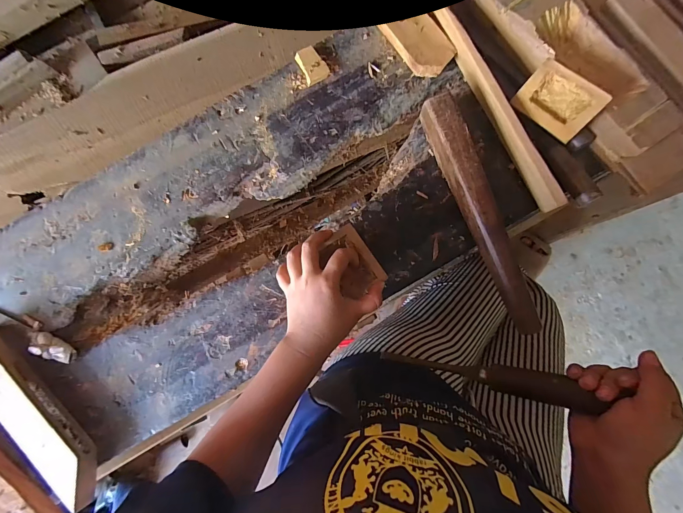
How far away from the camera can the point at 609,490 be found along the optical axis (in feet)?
0.915

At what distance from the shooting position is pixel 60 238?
47.8 cm

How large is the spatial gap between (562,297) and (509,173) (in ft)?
2.955

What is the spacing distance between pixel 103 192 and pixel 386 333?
1.629ft

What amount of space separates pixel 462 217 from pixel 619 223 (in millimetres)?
1048

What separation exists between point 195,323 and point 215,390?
0.099 meters

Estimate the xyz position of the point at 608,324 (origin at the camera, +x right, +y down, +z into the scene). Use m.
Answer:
(0.932, 0.238, 1.073)

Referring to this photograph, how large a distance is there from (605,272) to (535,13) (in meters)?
1.037

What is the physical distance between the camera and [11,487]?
0.419 m

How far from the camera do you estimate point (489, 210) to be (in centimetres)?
40.0

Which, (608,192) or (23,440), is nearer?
(23,440)

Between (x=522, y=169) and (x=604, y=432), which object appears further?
(x=522, y=169)

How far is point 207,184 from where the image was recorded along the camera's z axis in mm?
469

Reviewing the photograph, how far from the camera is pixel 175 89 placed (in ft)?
2.523

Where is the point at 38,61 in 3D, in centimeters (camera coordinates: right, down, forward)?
(-75.1, -48.1, 76.1)

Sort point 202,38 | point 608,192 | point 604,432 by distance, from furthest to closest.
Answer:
point 202,38, point 608,192, point 604,432

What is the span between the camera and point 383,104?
470 millimetres

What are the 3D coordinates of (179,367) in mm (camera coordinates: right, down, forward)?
(-234, 160, 443)

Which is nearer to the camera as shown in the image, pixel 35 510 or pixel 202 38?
pixel 35 510

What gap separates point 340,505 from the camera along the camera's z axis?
0.169 meters

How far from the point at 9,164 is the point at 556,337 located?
1.257m

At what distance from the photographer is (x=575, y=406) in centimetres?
31.8

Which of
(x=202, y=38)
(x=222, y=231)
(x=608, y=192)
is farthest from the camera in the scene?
(x=222, y=231)
